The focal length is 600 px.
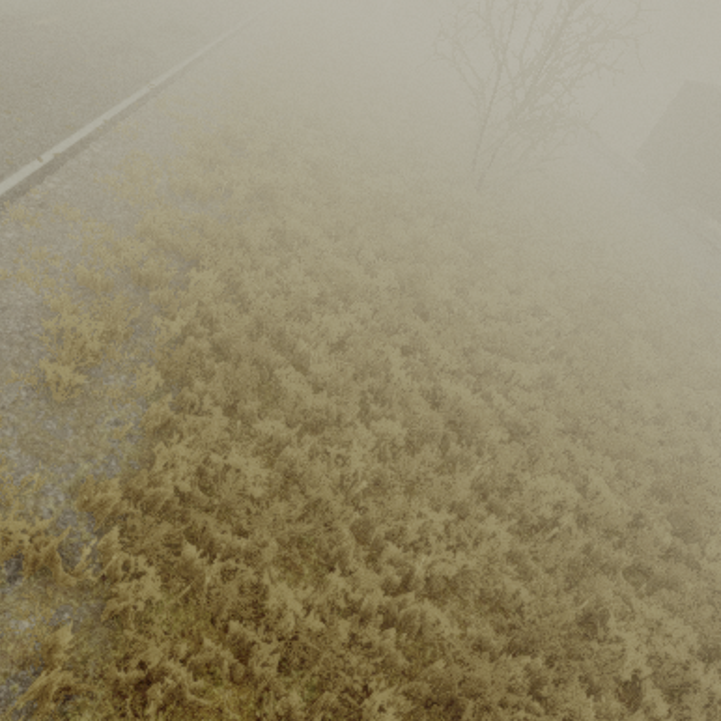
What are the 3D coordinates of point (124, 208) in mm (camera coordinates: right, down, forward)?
(-4184, -2700, 9957)

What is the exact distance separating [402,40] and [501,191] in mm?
31175

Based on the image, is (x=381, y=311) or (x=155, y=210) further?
(x=381, y=311)

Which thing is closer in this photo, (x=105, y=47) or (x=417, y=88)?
(x=105, y=47)

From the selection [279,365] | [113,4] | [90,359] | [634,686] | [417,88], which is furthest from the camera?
[417,88]

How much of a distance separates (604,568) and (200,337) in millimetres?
6106

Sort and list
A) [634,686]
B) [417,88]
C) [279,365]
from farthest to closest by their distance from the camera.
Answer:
[417,88], [279,365], [634,686]

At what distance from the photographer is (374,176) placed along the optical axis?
16.9 metres

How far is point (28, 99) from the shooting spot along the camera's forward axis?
1118 centimetres

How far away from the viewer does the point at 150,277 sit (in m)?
8.42

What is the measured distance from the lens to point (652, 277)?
19390 millimetres

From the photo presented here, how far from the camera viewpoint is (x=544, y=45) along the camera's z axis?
17508 millimetres

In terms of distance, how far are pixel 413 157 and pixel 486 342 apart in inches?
361

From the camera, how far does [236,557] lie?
5698 mm

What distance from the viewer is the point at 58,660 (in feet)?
14.5

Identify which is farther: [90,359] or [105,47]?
[105,47]

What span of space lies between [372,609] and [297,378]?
10.5 feet

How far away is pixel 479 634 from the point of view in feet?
21.6

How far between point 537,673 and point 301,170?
1079cm

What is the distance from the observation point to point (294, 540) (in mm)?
6468

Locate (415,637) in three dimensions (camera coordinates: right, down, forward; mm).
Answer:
(510, 2761, 6393)

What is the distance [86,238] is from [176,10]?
19.4 meters
